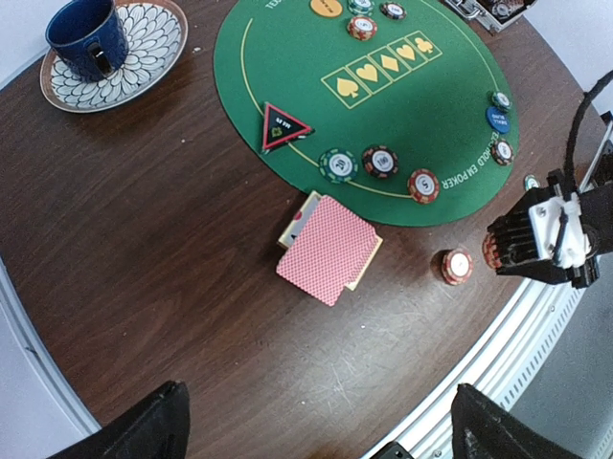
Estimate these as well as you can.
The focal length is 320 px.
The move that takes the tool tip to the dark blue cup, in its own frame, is 26 cm to the left, 17 cm up and 25 cm forward.
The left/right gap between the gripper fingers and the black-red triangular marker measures 4 cm to the left.
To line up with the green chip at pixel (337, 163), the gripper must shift right.
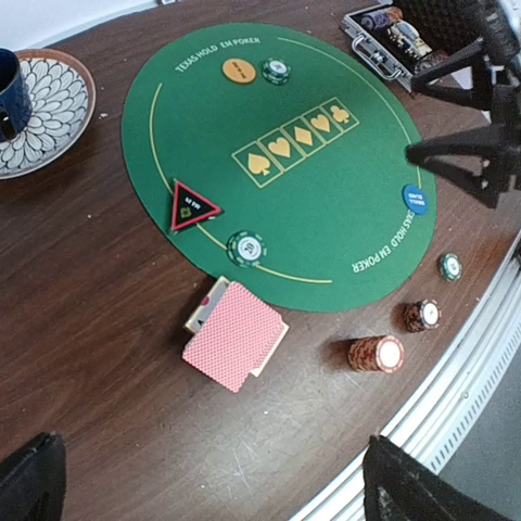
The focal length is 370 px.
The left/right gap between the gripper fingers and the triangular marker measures 2 cm to the left.
